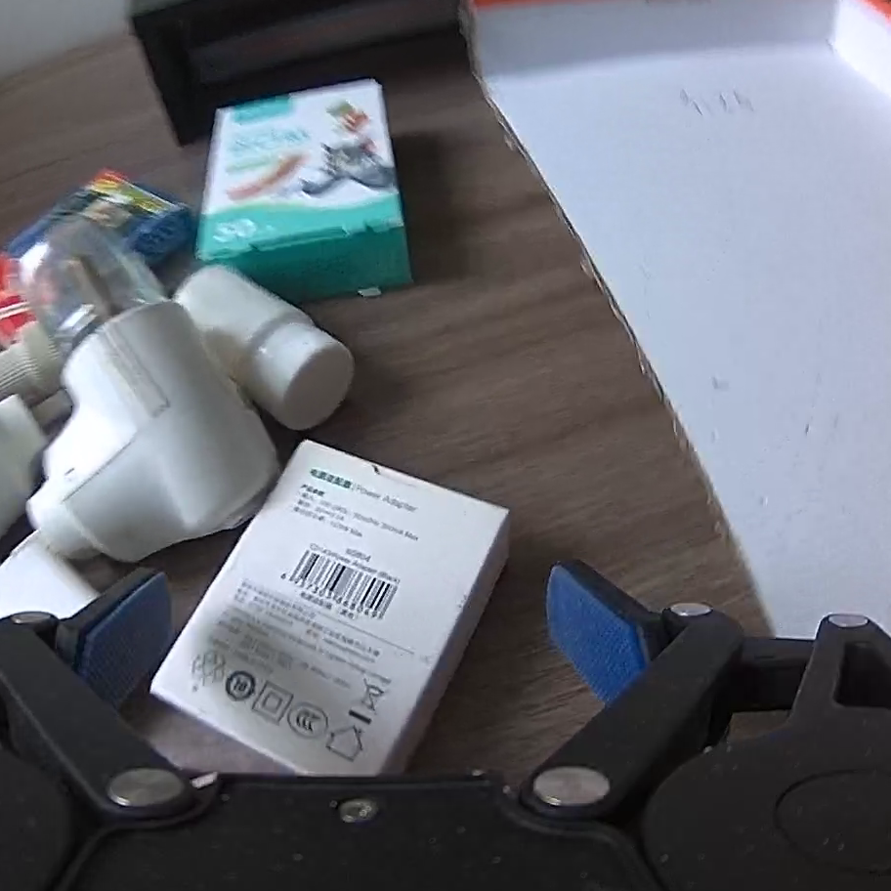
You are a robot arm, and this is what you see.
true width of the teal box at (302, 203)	7.0 centimeters
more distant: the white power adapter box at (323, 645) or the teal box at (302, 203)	the teal box
